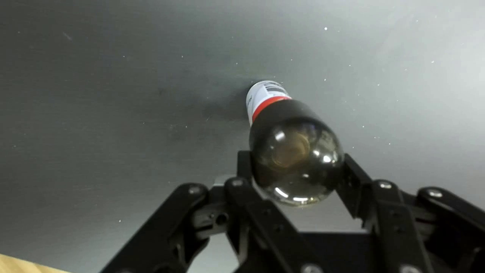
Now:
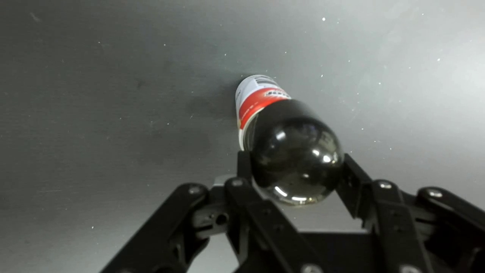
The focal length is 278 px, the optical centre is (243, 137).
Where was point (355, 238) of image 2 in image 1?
on the gripper
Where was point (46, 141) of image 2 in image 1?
[78, 145]
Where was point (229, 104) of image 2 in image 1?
[241, 108]
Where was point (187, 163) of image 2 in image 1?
[204, 162]
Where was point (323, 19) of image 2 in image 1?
[325, 28]
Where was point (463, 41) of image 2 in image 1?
[456, 44]
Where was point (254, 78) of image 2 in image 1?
[262, 83]
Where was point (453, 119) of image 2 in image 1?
[447, 115]
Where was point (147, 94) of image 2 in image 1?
[167, 101]
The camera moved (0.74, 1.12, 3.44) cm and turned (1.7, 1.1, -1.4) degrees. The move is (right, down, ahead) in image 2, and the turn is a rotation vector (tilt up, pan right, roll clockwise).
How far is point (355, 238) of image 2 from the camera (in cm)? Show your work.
Same point in image 1: it moves with the camera, so can't triangulate
Estimated depth ≈ 9.3 cm
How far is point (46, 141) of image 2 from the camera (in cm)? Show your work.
Same point in image 1: (78, 145)
Lens distortion: small
With the camera's turn undone = (78, 145) rotated by (-1.7, -1.1, 1.4) degrees = (70, 149)
Disparity in x = 70 - 46 = 24 px
Pixels from centre = 70 - 243 = -173 px
Depth = (focal length · move right - pixels from centre · move ahead) / disparity = (278 · 0.74 - (-173) · 3.44) / 24 = (205.72 - (-595.12)) / 24 = 800.84 / 24 = 33.4 cm
